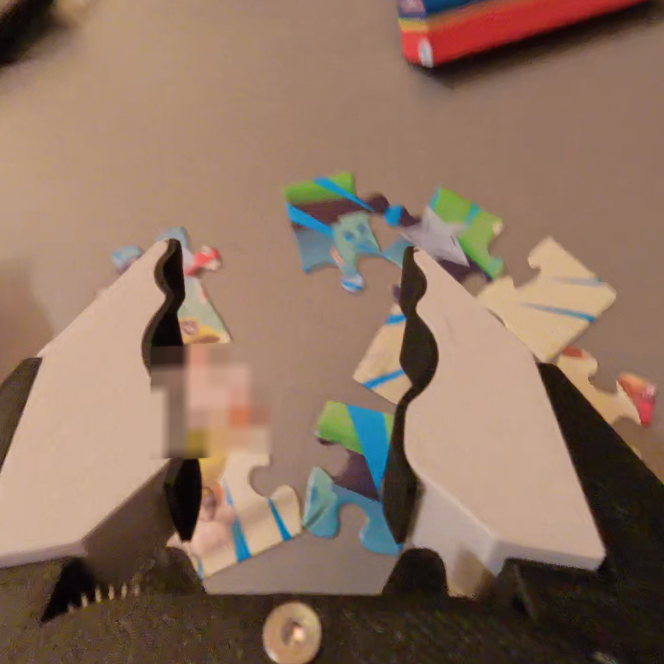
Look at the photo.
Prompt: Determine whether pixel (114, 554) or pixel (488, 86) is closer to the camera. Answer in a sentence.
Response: Weighing pixel (114, 554) against pixel (488, 86) for camera distance, the nearer is pixel (114, 554).

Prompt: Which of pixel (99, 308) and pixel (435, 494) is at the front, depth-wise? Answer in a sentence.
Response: Between pixel (435, 494) and pixel (99, 308), the nearer to the camera turns out to be pixel (435, 494).

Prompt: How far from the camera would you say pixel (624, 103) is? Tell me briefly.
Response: The photo places pixel (624, 103) at a depth of 301 millimetres.

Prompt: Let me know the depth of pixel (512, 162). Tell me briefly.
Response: In camera coordinates, pixel (512, 162) has a depth of 288 millimetres.

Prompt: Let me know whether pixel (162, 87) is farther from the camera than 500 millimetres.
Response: no

